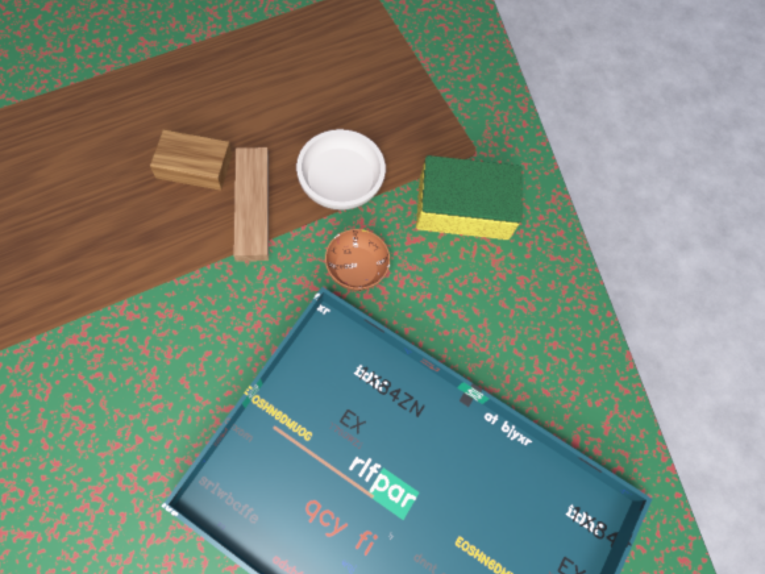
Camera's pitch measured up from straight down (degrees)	21
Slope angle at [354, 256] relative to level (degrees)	0
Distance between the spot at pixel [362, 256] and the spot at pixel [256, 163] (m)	0.13
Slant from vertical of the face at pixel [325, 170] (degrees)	90
